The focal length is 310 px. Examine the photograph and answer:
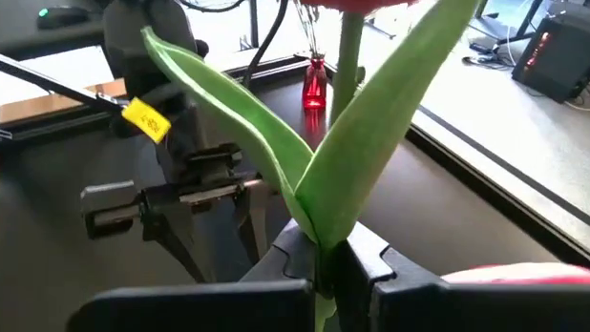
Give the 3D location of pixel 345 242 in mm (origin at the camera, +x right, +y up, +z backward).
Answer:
(13, -20, -79)

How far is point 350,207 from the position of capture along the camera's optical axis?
84mm

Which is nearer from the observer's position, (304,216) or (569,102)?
(304,216)

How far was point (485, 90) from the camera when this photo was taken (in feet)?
8.217

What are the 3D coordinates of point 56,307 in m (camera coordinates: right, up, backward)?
(-0.294, -0.175, -0.382)

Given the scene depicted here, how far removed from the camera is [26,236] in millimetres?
452

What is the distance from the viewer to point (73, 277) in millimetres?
410

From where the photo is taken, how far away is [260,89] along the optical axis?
76.5cm

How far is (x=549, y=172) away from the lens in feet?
6.011

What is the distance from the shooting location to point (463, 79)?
2.628 meters

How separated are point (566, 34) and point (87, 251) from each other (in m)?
3.137

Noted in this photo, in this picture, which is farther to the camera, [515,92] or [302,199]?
[515,92]

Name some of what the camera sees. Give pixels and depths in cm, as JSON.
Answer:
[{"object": "long leaves", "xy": [369, 158], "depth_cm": 7.9}]

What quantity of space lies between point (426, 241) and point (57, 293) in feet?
1.673

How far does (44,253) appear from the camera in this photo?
434 millimetres

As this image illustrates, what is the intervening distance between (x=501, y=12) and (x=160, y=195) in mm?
4239

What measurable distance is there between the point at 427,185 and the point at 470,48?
3166 millimetres

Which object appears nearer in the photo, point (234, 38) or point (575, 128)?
point (575, 128)
